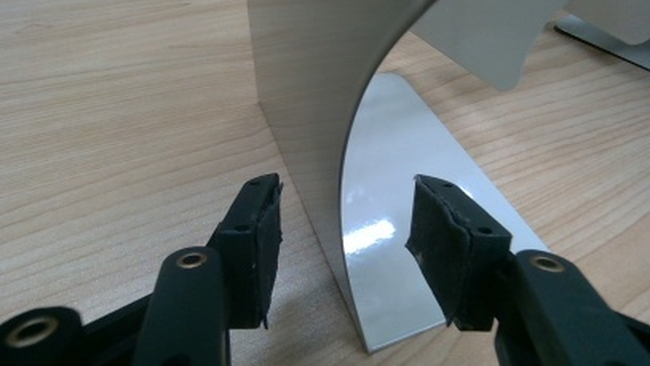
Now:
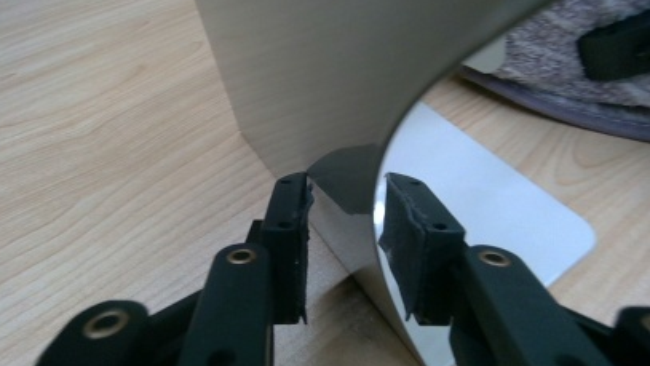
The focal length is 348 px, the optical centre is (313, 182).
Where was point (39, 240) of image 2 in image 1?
[243, 147]
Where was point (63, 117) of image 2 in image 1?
[242, 50]
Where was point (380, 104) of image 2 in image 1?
on the gripper
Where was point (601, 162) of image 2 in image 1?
out of view
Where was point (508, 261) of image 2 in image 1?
on the gripper
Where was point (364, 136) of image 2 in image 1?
on the gripper
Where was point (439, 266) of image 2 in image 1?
on the gripper
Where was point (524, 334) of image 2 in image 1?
on the gripper
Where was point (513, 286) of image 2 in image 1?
on the gripper
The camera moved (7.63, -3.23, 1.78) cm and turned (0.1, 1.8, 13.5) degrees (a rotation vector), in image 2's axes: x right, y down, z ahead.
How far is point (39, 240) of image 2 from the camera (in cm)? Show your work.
Same point in image 1: (243, 147)
Lens distortion: small
Corrected for the turn = (243, 147) rotated by (-0.1, -1.8, -13.5) degrees = (225, 166)
Disparity in x = 225 - 39 = 186 px
Pixels from centre = 225 - 313 = -88 px
Depth = (focal length * move right - pixels from centre * move ahead) / disparity = (348 * 7.63 - (-88) * 1.78) / 186 = (2655.24 - (-156.64)) / 186 = 2811.88 / 186 = 15.1 cm
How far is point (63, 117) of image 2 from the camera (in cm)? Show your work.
Same point in image 1: (242, 50)
Lens distortion: small
Corrected for the turn = (242, 50) rotated by (-0.1, -1.8, -13.5) degrees = (202, 71)
Disparity in x = 202 - 63 = 139 px
Pixels from centre = 202 - 313 = -111 px
Depth = (focal length * move right - pixels from centre * move ahead) / disparity = (348 * 7.63 - (-111) * 1.78) / 139 = (2655.24 - (-197.58)) / 139 = 2852.82 / 139 = 20.5 cm
